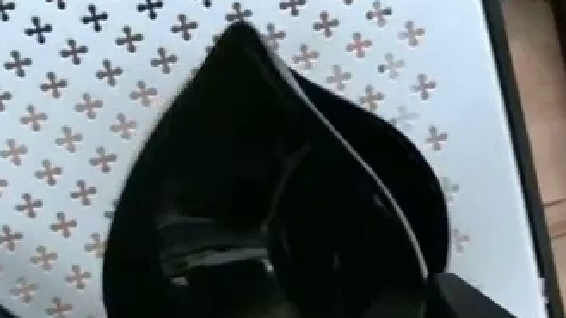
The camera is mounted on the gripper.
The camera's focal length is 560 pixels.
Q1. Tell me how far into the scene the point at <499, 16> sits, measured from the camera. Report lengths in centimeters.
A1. 28.0 centimeters.

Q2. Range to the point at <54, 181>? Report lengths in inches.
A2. 7.0 inches.

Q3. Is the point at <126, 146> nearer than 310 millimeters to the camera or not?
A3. Yes.

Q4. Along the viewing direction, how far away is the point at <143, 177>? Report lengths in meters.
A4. 0.154 meters.

